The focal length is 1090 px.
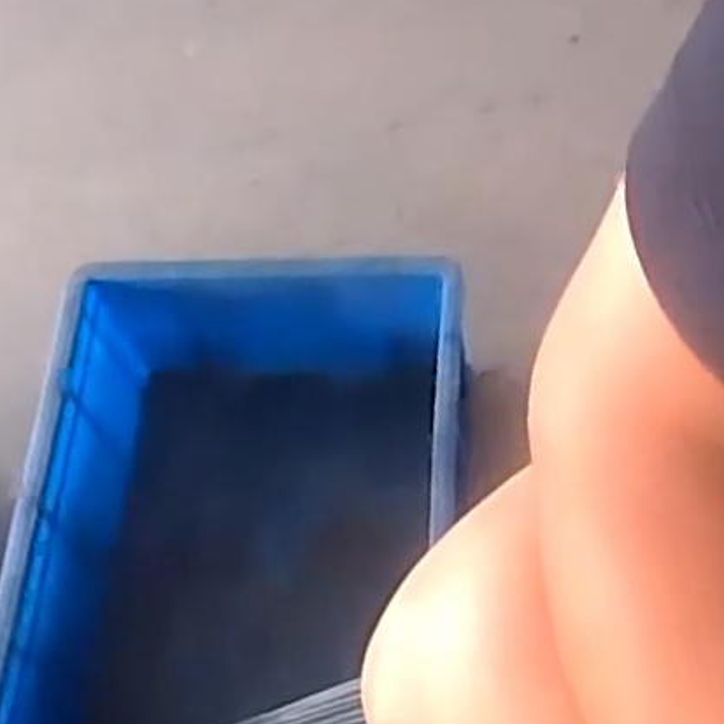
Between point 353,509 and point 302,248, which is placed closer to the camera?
point 353,509

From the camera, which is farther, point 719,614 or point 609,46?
point 609,46

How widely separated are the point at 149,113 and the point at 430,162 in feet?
0.972

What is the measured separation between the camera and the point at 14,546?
75.2cm

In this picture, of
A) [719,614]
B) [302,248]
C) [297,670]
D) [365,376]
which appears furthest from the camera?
[302,248]

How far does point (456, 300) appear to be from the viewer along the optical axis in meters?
0.803

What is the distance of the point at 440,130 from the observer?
1.091 meters

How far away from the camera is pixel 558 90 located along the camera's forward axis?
3.603 ft

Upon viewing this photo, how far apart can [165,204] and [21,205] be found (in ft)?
0.439

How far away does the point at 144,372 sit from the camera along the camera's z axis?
35.74 inches

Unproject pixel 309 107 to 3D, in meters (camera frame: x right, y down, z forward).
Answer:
(-0.050, -0.255, 1.134)

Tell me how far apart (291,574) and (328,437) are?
119 mm

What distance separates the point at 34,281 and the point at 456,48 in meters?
0.478

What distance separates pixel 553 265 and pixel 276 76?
0.368 metres

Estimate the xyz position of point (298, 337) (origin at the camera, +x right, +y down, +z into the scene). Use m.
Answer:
(-0.050, -0.019, 0.922)

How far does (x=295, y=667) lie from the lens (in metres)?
0.808

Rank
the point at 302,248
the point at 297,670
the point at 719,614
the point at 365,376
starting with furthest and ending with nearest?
the point at 302,248 > the point at 365,376 > the point at 297,670 > the point at 719,614

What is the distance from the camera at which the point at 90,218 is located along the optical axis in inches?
42.15

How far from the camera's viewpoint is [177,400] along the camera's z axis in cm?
90.0

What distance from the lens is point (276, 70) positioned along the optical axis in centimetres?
116.8

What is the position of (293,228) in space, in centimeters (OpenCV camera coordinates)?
(-6.1, -12.3, 104.3)

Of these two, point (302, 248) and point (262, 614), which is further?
point (302, 248)

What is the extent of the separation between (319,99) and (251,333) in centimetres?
33.5
